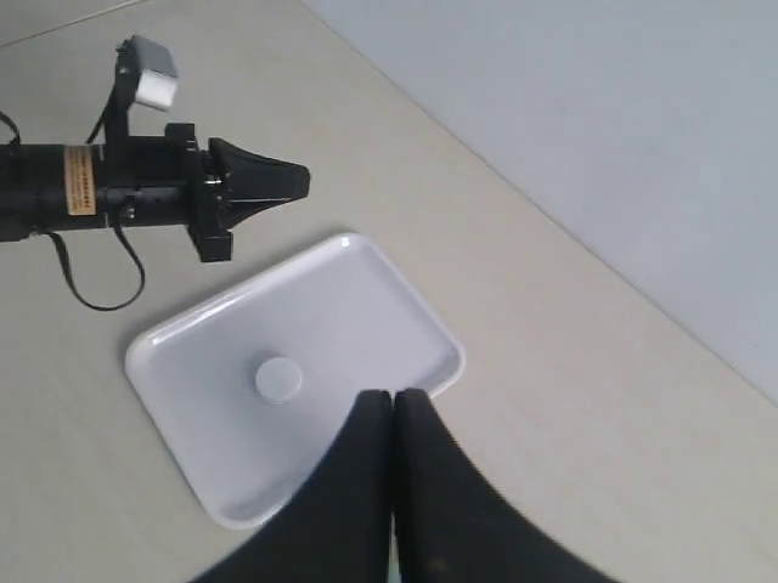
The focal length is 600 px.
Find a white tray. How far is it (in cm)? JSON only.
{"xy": [247, 381], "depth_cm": 52.3}
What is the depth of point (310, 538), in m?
0.07
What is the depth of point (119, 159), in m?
0.39
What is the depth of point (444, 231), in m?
0.64
